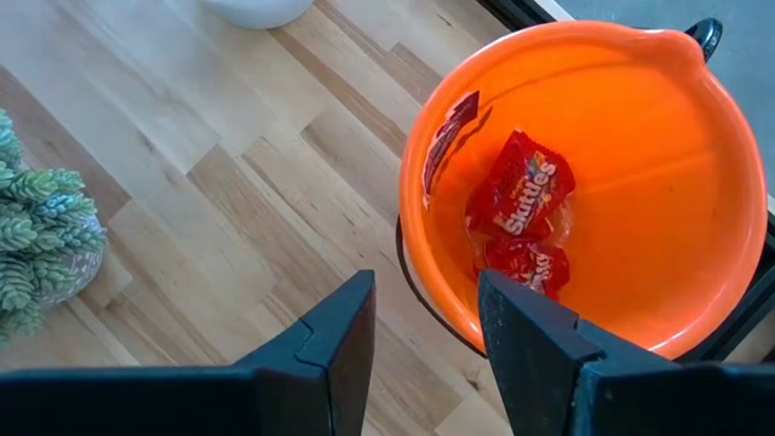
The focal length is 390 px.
Question: Tell me the end-effector-frame translation to the orange bucket at pixel <678, 156>. (in m) Return JSON. Positive means left and up and forward.
Answer: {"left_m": -0.141, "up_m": 0.013, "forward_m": 0.111}

